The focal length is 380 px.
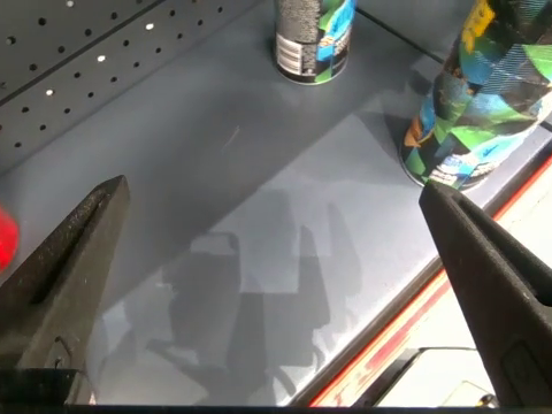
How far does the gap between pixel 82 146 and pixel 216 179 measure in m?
0.116

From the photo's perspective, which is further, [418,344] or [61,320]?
[418,344]

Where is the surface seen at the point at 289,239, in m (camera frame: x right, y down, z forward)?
(0.009, 0.024, 0.274)

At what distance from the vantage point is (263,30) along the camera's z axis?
358 mm

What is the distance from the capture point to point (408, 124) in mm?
326

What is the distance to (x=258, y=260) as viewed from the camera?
0.872ft

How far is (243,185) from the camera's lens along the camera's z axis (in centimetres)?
29.0

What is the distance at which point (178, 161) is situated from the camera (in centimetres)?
29.4

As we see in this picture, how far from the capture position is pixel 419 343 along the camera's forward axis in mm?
264

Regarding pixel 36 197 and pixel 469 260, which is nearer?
pixel 469 260

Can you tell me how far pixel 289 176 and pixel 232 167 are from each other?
4.5 cm

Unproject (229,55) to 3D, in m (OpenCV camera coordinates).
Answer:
(-0.043, -0.139, 0.343)

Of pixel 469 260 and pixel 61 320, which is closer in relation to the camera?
pixel 61 320

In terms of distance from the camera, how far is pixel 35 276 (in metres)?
0.079

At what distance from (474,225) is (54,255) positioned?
112mm

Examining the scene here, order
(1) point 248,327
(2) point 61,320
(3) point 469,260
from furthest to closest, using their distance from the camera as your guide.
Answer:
(1) point 248,327 > (3) point 469,260 > (2) point 61,320

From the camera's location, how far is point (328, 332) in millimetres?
250

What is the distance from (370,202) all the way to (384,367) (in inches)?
4.56

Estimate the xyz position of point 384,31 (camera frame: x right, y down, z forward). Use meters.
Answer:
(0.106, -0.172, 0.380)

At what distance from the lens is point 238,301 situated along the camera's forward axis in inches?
9.95

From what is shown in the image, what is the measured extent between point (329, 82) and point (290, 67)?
38 mm

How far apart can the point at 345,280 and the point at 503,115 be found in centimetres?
13.8

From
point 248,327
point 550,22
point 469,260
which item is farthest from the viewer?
point 248,327
